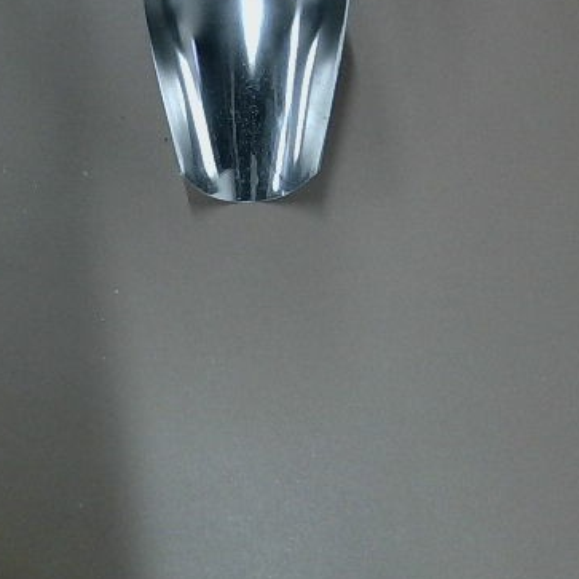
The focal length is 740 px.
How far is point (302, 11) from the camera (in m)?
0.348
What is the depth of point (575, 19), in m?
0.371
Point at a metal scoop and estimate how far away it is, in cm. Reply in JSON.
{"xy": [249, 55], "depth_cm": 35.3}
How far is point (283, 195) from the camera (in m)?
0.364
